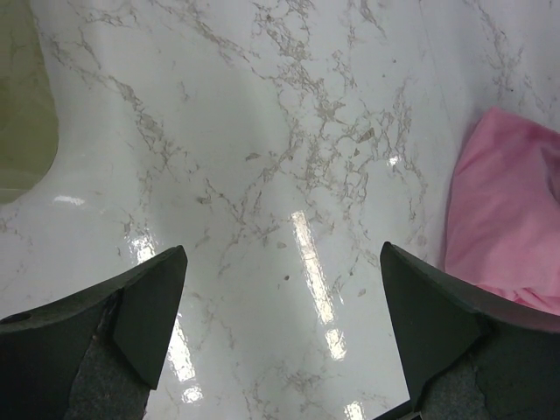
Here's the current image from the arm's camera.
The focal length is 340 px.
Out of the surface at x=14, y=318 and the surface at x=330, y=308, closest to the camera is the surface at x=14, y=318.
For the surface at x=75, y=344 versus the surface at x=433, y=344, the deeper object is the surface at x=433, y=344.
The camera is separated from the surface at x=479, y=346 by 7 centimeters.
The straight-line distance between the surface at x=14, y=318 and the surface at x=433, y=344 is 11 centimeters.
